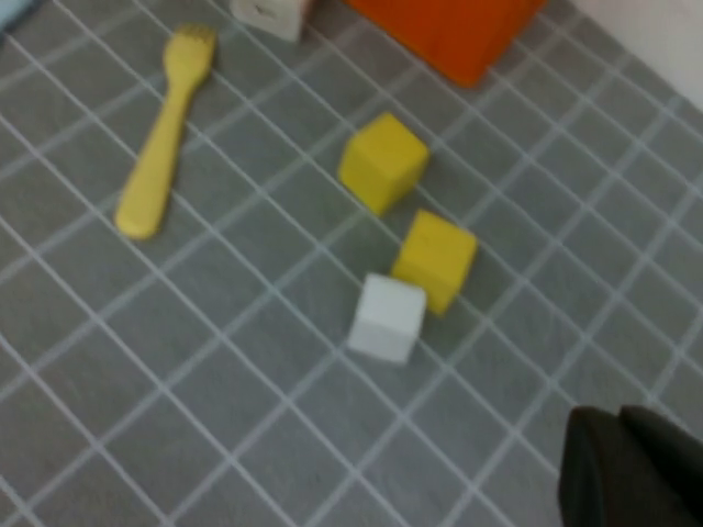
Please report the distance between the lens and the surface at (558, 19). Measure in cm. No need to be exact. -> 52 cm
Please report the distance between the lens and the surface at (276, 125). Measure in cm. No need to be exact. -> 42 cm
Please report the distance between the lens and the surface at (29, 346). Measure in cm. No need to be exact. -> 33 cm
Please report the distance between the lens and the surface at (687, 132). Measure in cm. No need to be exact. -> 50 cm
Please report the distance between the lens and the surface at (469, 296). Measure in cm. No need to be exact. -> 40 cm
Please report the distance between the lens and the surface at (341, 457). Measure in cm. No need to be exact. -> 34 cm
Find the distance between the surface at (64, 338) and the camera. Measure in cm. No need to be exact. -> 34 cm
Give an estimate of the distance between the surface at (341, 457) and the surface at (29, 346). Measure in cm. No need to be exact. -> 16 cm
